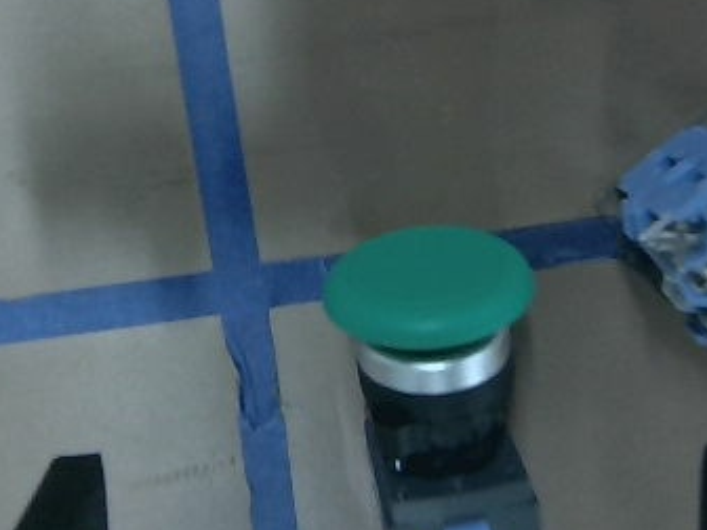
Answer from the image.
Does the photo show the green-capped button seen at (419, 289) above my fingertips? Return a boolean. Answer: True
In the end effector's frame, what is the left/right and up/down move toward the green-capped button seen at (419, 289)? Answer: Right by 0.6cm, up by 2.6cm
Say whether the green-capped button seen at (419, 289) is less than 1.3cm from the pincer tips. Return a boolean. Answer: False
